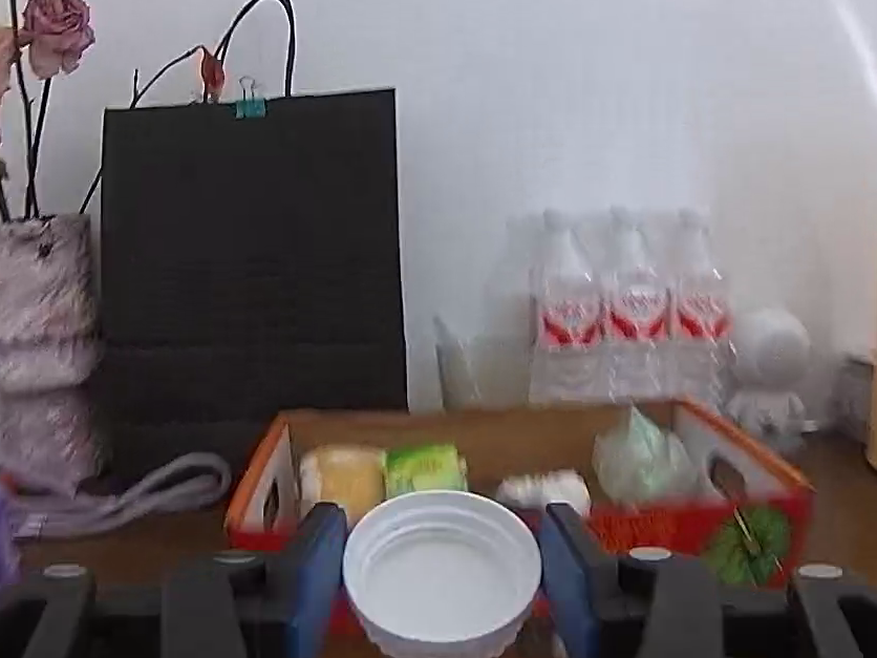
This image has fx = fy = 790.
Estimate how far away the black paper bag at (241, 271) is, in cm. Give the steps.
Actual span ~ 27.3 cm
Edges: (235, 103), (249, 442)
Span in pixels = sqrt((249 - 235)**2 + (442 - 103)**2) = 339 px
Depth = focal length * actual span / span in pixels = 790 * 27.3 / 339 = 63.6 cm
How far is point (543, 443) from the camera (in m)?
0.614
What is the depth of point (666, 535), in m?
0.401
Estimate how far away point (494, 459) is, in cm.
61.3
